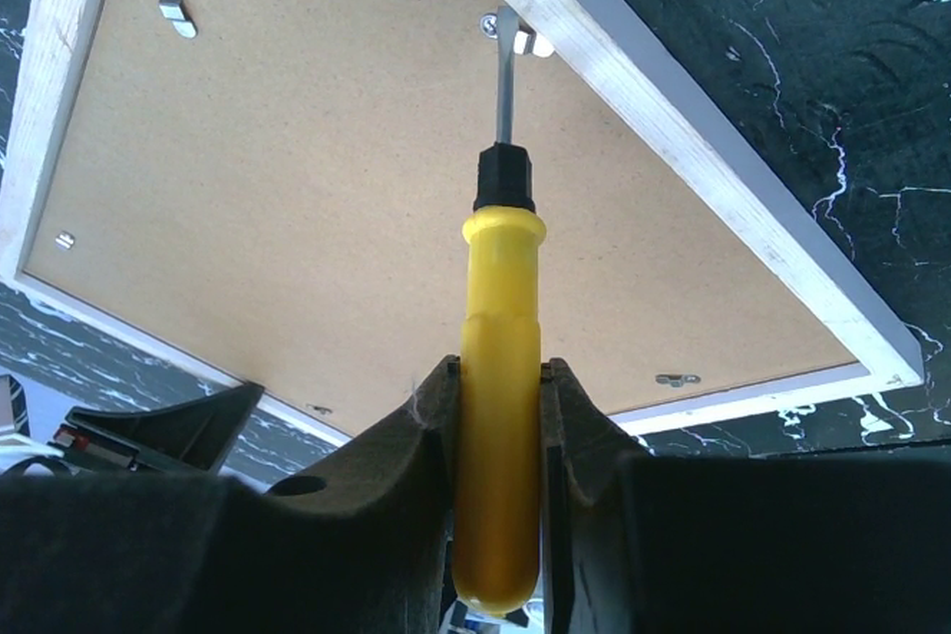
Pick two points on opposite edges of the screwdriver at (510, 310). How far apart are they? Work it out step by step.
True size ≈ 1.5 cm
Edge pixels: (467, 309), (537, 311)
Apparent size = √((537 − 467)² + (311 − 309)²) = 70 px
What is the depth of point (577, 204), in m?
0.236
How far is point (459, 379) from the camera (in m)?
0.128
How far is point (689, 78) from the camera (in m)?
0.191
